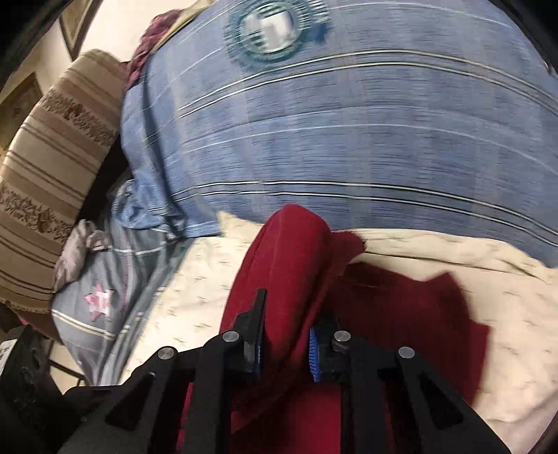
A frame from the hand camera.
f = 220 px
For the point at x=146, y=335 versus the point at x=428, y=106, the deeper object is the point at x=146, y=335.
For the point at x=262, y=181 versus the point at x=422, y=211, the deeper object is the point at x=262, y=181.
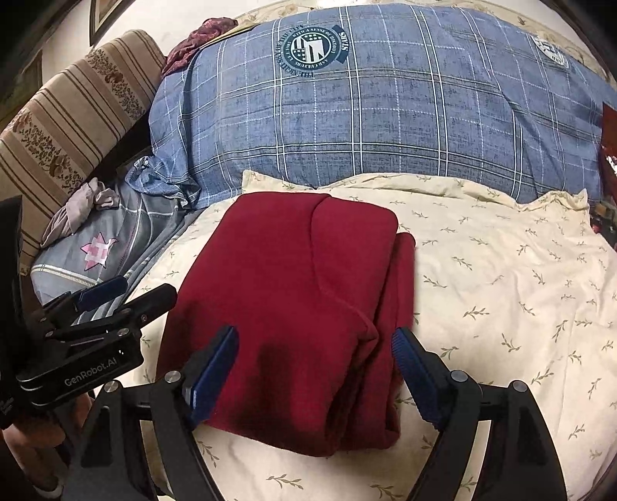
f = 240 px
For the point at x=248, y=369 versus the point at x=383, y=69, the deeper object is the point at x=383, y=69.
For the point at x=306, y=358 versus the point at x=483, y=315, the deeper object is the point at x=483, y=315.
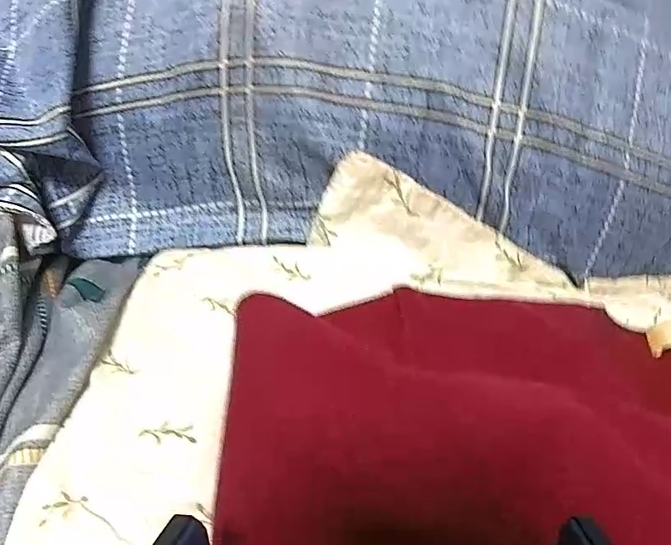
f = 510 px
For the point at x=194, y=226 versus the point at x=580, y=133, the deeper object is the point at x=194, y=226.
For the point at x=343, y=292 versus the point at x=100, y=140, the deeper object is the point at x=100, y=140.
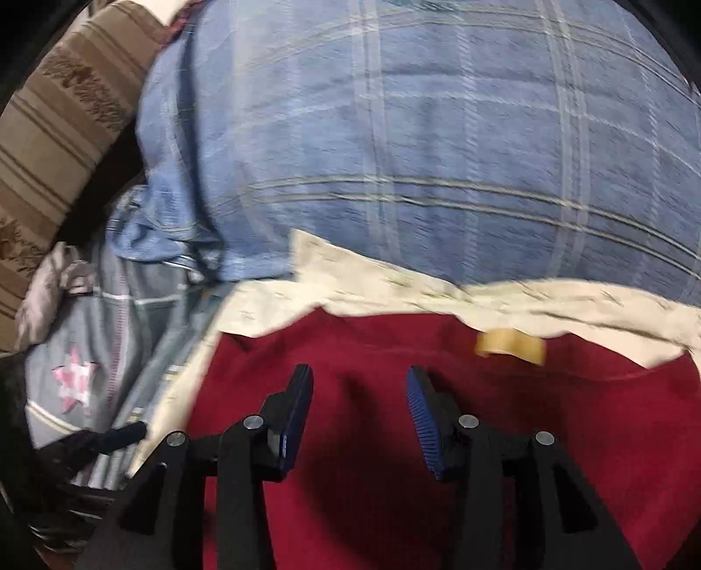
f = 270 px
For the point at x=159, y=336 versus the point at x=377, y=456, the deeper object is the point at x=159, y=336.
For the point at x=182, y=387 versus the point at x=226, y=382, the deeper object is the point at x=182, y=387.
